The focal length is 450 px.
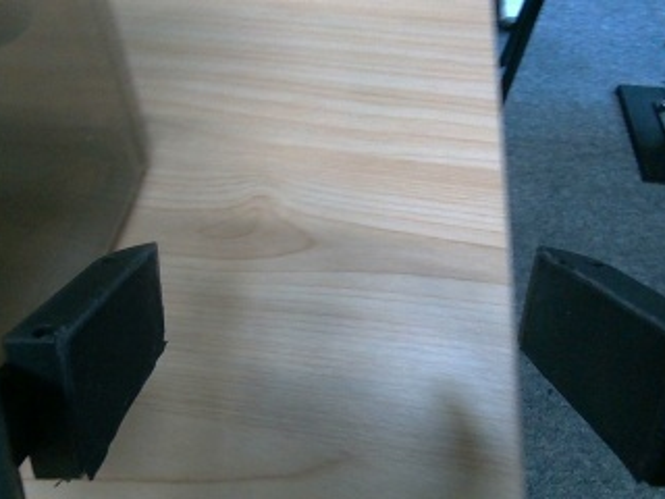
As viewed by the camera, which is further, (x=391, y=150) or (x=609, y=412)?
(x=391, y=150)

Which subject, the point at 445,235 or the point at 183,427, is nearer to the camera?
the point at 183,427

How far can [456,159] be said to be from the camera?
169mm

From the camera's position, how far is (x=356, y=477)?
11.1cm

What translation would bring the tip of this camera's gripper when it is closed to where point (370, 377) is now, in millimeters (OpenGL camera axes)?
(11, -29, -12)

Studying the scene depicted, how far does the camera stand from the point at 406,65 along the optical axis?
0.199m

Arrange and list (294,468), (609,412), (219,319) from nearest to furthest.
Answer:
(609,412) → (294,468) → (219,319)

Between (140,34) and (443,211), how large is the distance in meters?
0.167

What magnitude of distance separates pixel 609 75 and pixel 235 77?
1.297 m

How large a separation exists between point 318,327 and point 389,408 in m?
0.029

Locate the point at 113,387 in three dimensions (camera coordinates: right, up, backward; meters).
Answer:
(-0.035, -0.022, -0.068)

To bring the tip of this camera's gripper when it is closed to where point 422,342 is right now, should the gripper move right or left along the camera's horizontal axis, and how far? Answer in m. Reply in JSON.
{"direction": "right", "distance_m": 0.026}

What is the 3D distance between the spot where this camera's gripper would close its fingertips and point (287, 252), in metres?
0.036

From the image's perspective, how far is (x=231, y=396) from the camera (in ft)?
0.396

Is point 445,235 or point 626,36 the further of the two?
point 626,36

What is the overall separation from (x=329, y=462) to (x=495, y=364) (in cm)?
5.3

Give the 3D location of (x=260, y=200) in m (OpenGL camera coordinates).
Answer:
(-0.025, 0.017, -0.157)

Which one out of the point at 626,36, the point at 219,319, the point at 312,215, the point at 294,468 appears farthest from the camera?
the point at 626,36

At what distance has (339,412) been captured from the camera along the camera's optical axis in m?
0.120

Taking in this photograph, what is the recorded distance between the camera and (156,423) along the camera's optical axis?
11.6cm

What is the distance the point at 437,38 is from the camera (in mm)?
210

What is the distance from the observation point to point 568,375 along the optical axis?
81 millimetres

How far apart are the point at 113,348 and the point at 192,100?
14.2 centimetres

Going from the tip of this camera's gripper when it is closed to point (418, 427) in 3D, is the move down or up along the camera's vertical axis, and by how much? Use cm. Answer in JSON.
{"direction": "down", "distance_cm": 3.9}

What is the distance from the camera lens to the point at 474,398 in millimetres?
123

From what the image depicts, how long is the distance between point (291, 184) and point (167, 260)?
2.00 inches

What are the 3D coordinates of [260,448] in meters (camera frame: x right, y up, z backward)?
(-0.018, -0.051, -0.114)
